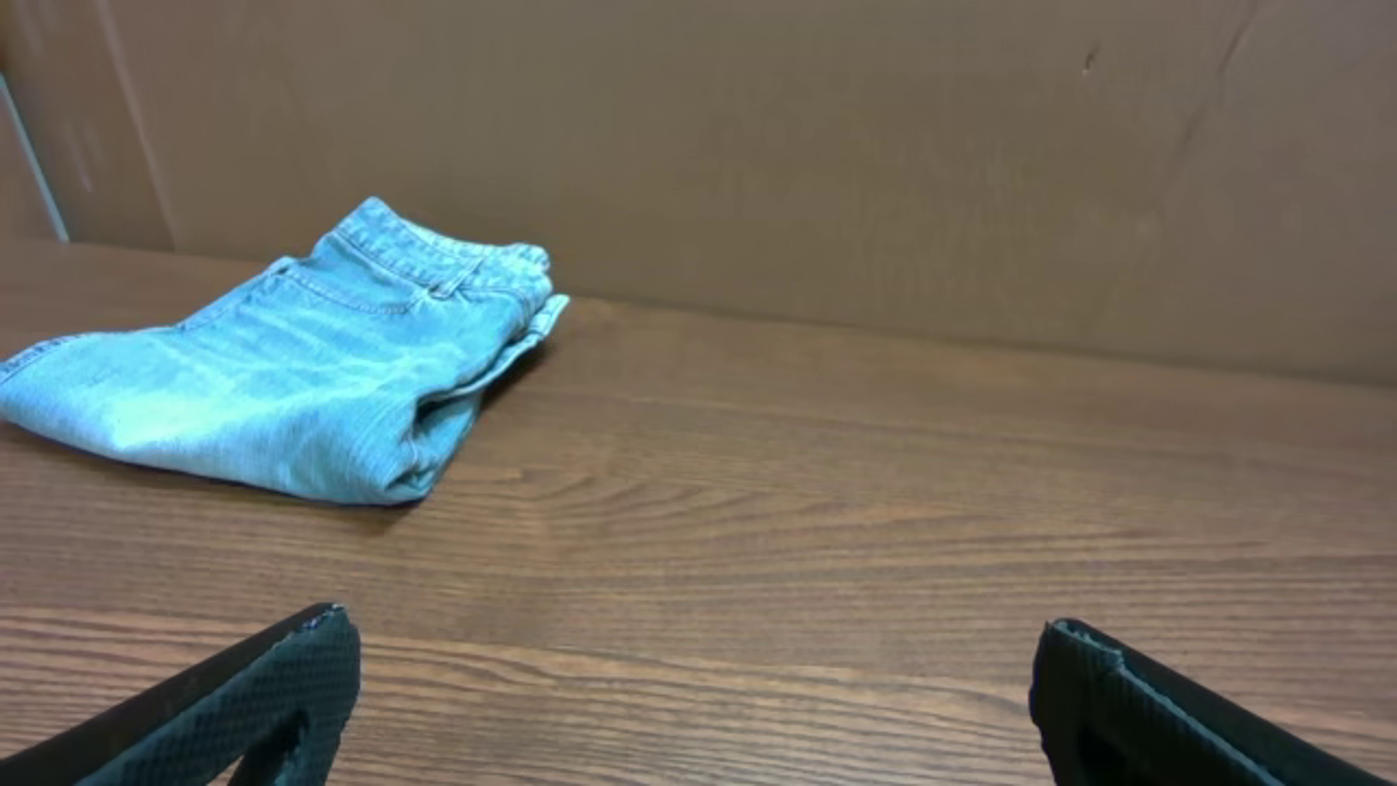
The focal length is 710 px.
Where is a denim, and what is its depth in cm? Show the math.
Location: (302, 394)
Edge pixels: (135, 462), (549, 281)
Span in pixels = √((549 − 135)² + (462 − 281)²) = 452 px
Actual span ≈ 25.5 cm
Distance from the camera = focal length × actual span ÷ span in pixels = 710 × 25.5 ÷ 452 = 40.1 cm
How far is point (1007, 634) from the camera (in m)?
0.34
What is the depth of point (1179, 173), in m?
0.55
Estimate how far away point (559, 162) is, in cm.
56.0
